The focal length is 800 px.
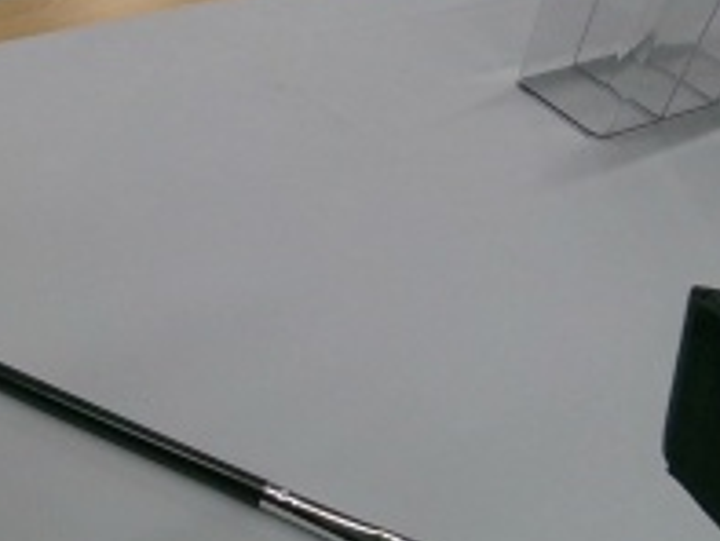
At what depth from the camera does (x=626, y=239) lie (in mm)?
339

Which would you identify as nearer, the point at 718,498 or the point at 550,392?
the point at 718,498

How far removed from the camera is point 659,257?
0.333 metres

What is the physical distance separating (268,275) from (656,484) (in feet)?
0.459

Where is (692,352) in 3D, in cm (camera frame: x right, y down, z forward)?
(3.6, 0.9, 9.6)

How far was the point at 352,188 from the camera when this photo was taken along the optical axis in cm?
33.6

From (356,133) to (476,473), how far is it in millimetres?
178

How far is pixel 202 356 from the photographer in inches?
10.09

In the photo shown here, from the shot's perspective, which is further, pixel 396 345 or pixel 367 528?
pixel 396 345

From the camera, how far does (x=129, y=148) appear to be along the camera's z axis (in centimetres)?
33.3

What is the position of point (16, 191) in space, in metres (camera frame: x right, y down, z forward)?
(-0.138, -0.032, 0.300)

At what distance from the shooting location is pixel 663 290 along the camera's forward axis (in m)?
0.318

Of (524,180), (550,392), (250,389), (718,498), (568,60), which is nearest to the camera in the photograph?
(718,498)

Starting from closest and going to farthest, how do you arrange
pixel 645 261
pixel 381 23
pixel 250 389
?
pixel 250 389
pixel 645 261
pixel 381 23

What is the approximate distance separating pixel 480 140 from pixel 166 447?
21.8 cm

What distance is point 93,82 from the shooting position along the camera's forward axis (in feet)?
1.201

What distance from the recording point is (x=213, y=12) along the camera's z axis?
1.428 ft

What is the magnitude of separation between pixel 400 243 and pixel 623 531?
12.9cm

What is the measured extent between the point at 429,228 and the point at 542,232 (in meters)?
0.046

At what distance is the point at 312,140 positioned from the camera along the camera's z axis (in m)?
0.357

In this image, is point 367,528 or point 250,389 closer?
point 367,528

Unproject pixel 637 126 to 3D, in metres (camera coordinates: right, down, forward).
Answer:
(0.129, -0.069, 0.403)

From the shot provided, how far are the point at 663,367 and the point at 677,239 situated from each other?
7.5 cm
